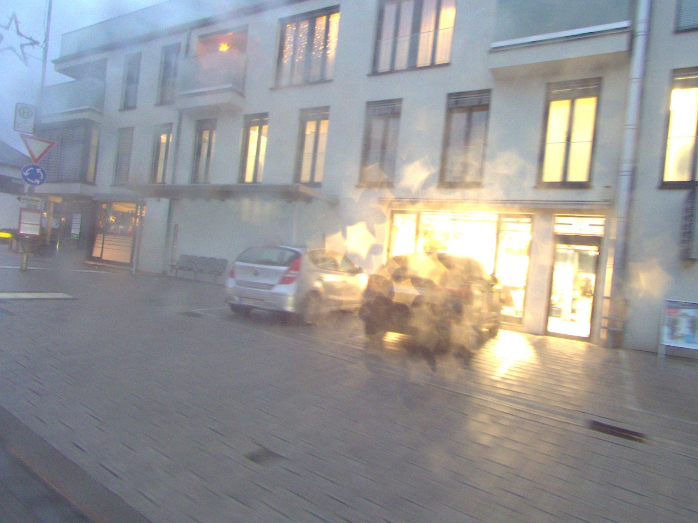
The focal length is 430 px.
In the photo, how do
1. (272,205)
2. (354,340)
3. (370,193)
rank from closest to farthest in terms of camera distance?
1. (354,340)
2. (370,193)
3. (272,205)

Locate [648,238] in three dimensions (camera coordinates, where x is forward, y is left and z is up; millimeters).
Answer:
(8784, -6371, 467)

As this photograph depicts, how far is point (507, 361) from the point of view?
6431 mm

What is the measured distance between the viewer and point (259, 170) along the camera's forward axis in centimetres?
1520

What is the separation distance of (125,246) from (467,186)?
14.9 metres

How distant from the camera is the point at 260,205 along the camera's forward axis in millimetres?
14718

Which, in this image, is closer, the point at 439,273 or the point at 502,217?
the point at 439,273

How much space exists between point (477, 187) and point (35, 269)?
13046 mm

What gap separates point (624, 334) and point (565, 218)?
2819 millimetres

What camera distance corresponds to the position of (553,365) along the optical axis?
6.42m

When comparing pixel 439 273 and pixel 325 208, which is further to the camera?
pixel 325 208

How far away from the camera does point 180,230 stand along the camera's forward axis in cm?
1686

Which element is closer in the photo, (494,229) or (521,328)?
(521,328)

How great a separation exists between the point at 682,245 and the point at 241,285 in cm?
886

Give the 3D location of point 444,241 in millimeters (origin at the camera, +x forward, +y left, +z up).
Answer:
(11638, -2612, 521)

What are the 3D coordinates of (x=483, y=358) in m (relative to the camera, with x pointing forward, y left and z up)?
(6.41, -2.05, -1.42)

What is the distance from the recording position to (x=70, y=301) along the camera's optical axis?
27.6 ft

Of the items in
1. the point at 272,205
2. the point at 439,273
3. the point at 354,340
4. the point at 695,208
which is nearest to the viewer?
the point at 439,273

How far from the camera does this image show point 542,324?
9.77 meters

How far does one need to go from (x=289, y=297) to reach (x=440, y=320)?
9.48 ft

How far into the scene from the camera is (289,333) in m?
7.43

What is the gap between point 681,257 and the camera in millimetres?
8467

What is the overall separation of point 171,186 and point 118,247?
265 inches
